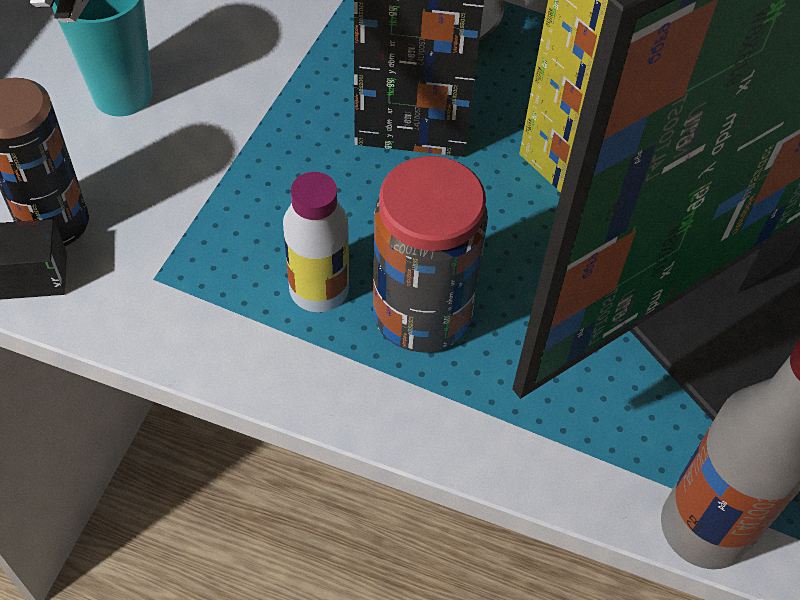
[INFO] the jar located at [427, 252] → the bottle located at [316, 244] length: 0.088 metres
[INFO] the bottle located at [316, 244] camera depth: 0.742 metres
[INFO] estimated 3D distance, the spot at pixel [208, 127] to the spot at pixel [360, 329]: 0.227 metres
